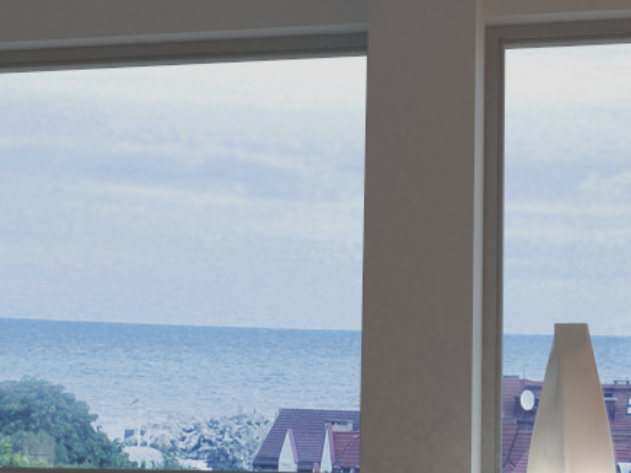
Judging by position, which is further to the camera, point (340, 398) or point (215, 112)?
point (215, 112)

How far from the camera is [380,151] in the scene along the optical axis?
15.5 ft

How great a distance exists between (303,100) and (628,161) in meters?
1.30

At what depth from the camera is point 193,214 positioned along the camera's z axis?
5223 millimetres

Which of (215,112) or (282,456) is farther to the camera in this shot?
(215,112)

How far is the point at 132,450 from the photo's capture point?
5.10 meters

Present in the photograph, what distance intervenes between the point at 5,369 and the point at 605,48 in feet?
8.90

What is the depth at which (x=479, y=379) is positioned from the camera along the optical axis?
4.71 metres

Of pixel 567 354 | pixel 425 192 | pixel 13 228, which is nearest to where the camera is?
pixel 567 354

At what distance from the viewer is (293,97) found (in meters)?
5.21

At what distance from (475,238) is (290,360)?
0.91m

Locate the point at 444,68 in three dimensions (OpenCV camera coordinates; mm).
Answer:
(472, -607, 4735)

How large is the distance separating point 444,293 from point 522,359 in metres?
0.46

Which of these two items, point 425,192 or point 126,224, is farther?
point 126,224

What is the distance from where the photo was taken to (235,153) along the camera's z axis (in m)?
5.23

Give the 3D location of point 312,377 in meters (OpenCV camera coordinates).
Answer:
(-0.01, 0.55, 4.98)

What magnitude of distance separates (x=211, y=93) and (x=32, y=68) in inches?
31.4

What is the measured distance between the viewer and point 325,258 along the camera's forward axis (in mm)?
5054

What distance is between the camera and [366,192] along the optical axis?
4721mm

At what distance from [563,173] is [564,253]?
308 mm

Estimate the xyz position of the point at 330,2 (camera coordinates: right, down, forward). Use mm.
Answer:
(59, -907, 5111)

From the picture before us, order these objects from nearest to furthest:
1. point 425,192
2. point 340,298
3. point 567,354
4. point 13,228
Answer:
point 567,354 → point 425,192 → point 340,298 → point 13,228

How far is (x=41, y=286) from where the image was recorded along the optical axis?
17.5ft
